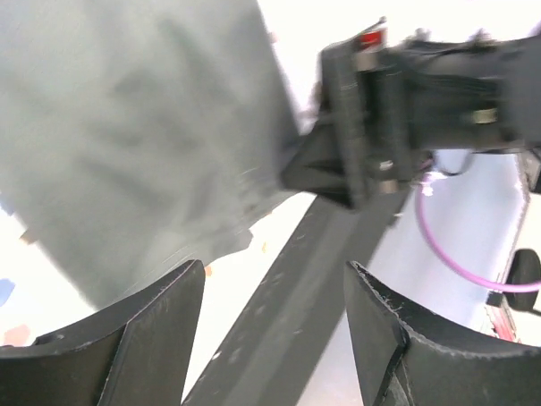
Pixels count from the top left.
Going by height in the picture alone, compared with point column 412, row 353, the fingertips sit higher.
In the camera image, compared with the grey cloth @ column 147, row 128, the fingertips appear lower.
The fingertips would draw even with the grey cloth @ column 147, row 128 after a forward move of 3.9 in.
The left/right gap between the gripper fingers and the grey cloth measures 3.1 in left.
